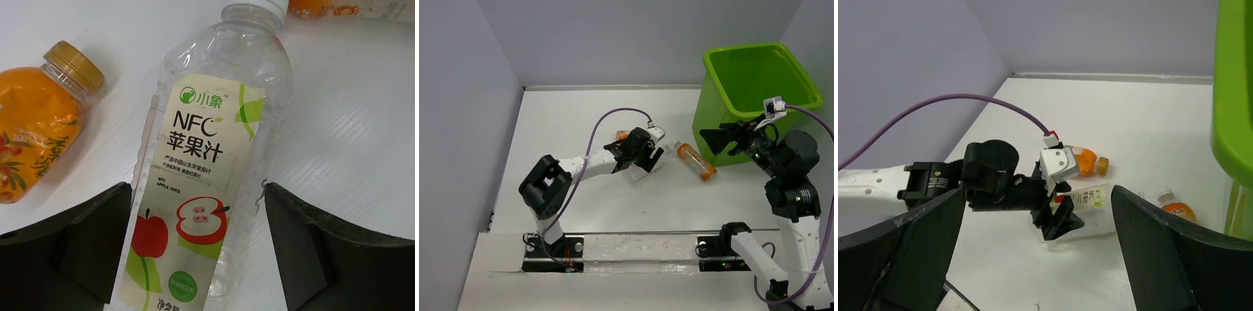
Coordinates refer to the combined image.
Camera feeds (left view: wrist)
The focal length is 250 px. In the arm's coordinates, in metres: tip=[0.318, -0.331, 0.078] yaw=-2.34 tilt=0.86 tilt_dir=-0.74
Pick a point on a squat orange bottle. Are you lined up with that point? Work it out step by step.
Squat orange bottle: pixel (36, 137)
Spot straight below the gripper: (199, 186)
Offset right in the picture ≈ -0.112 m
Offset up in the picture ≈ 0.031 m
Picture right, in the arm's axes = (cos(yaw), sin(yaw)) = (cos(-2.34), sin(-2.34)) = (-0.696, -0.718)
Picture up, in the arm's axes = (-sin(yaw), cos(yaw)) = (0.718, -0.696)
Move = offset right · picture right + offset up · picture up = -0.112 · (-0.696, -0.718) + 0.031 · (0.718, -0.696) = (0.100, 0.059) m
New position = tip + move = (0.318, -0.331) + (0.100, 0.059) = (0.418, -0.272) m
Distance to move = √(0.100² + 0.059²) = 0.116 m
Lined up (within 0.02 m)? 0.116 ≥ 0.02, so no
